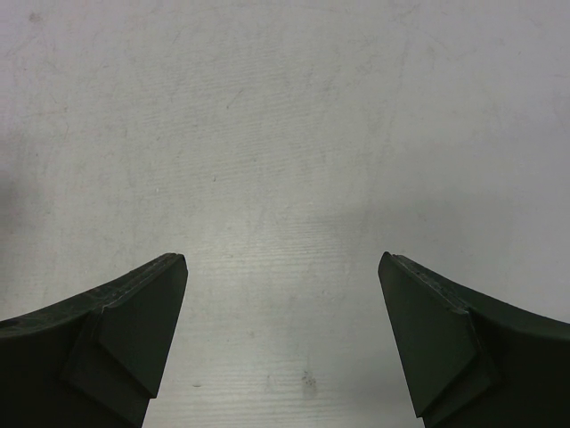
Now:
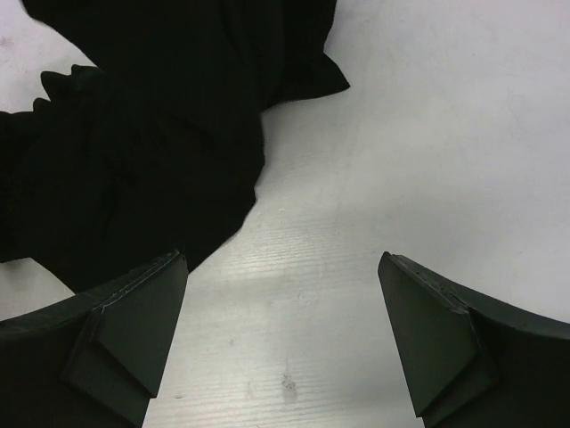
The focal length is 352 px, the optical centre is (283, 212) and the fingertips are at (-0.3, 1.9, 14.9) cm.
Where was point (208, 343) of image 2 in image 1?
[229, 334]
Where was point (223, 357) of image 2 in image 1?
[244, 348]
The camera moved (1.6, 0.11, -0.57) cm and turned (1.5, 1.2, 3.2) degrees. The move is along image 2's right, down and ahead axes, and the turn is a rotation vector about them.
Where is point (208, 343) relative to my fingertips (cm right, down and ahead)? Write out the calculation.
Match in image 1: (229, 334)
Lens distortion: small
Corrected for the turn = (229, 334) rotated by (-1.5, -1.2, -3.2) degrees = (228, 348)
Disparity in x = 228 - 208 = 20 px
Pixels from centre = 228 - 283 = -55 px
Depth = (focal length * move right - pixels from centre * move ahead) / disparity = (352 * 1.6 - (-55) * (-0.57)) / 20 = (563.2 - 31.35) / 20 = 531.85 / 20 = 26.6 cm
Right of the camera = (x - centre x) * depth / focal length = (208 - 283) * 26.6 / 352 = -5.7 cm
Down from the camera = (y - centre y) * depth / focal length = (343 - 212) * 26.6 / 352 = 9.9 cm
Offset = (right, down, depth) - fingertips = (-5.7, 9.9, 26.6) - (-0.3, 1.9, 14.9) = (-5.4, 8.0, 11.7) cm
Is that point where the fingertips would close? no
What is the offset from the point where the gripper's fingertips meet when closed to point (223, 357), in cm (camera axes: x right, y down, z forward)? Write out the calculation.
Match in image 1: (244, 348)
Lens distortion: small
Corrected for the turn = (244, 348) rotated by (-1.5, -1.2, -3.2) degrees = (244, 361)
Disparity in x = 244 - 223 = 21 px
Pixels from centre = 244 - 283 = -39 px
Depth = (focal length * move right - pixels from centre * move ahead) / disparity = (352 * 1.6 - (-39) * (-0.57)) / 21 = (563.2 - 22.23) / 21 = 540.97 / 21 = 25.8 cm
Right of the camera = (x - centre x) * depth / focal length = (223 - 283) * 25.8 / 352 = -4.4 cm
Down from the camera = (y - centre y) * depth / focal length = (357 - 212) * 25.8 / 352 = 10.6 cm
Offset = (right, down, depth) - fingertips = (-4.4, 10.6, 25.8) - (-0.3, 1.9, 14.9) = (-4.1, 8.7, 10.9) cm
Is that point where the fingertips would close? no
